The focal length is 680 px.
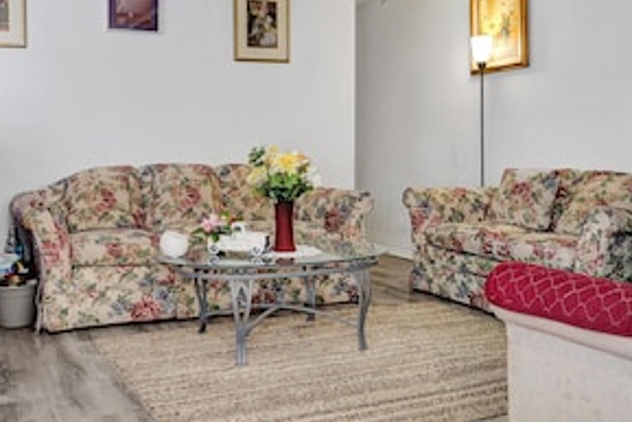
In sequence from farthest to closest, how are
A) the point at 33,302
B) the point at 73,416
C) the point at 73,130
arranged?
the point at 73,130 → the point at 33,302 → the point at 73,416

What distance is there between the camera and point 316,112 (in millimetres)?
5652

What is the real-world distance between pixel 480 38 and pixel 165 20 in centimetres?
252

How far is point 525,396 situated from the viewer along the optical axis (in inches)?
93.8

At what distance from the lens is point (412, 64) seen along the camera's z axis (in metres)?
6.62

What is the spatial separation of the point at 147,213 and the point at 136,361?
1.60 metres

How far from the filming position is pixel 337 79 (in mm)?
5727

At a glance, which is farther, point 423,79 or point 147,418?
point 423,79

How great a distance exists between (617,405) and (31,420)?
196 centimetres

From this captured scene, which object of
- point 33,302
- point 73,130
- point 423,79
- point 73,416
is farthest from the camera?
point 423,79

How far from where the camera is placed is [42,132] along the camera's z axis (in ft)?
14.9

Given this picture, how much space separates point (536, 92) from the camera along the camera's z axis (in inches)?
212

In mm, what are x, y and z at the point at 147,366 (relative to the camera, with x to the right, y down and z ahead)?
(-799, 721, 3193)

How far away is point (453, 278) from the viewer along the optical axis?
4697 mm

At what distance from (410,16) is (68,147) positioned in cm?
358

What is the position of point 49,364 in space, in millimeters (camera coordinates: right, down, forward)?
(-1292, 736, 3220)

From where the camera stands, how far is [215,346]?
11.7ft

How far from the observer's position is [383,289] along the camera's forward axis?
5109mm

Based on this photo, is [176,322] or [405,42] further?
[405,42]

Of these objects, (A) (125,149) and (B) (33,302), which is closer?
(B) (33,302)

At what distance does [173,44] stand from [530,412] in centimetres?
367

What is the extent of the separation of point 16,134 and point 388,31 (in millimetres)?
3928

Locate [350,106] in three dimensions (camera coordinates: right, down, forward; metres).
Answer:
(0.27, -0.89, 5.80)
